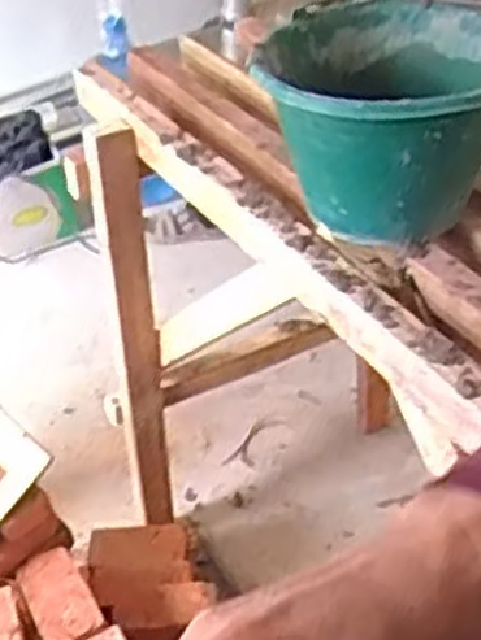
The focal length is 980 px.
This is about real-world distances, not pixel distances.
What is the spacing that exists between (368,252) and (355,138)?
15.0 cm

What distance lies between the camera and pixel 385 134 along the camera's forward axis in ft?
2.953

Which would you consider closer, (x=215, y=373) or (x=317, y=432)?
(x=215, y=373)

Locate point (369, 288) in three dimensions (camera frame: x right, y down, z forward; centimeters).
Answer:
(12.6, -3.0, 96.0)

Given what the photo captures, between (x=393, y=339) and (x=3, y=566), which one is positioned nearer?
(x=393, y=339)

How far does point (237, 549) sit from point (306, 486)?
0.177 meters

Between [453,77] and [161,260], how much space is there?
1.384 m

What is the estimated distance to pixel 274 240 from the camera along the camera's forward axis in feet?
3.427

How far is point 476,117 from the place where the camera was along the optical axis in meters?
0.886

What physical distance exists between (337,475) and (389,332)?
3.303 feet

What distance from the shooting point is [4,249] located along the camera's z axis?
241.4 centimetres

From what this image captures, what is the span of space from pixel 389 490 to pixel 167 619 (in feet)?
1.775

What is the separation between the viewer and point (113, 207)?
1.358 metres

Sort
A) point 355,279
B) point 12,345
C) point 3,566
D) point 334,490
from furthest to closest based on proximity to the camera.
point 12,345 > point 334,490 > point 3,566 > point 355,279

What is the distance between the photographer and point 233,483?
6.237ft

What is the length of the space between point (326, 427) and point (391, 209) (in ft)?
3.540

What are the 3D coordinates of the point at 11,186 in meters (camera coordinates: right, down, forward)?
(-0.537, -0.313, 2.324)

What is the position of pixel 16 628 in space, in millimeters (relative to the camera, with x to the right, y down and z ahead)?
(-306, 422, 1327)

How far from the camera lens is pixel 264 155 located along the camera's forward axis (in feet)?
3.873

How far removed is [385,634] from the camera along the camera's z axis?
0.276 m

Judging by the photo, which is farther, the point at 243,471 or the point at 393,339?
the point at 243,471

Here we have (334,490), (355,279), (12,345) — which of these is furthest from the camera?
(12,345)

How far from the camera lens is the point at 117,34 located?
238.9 cm
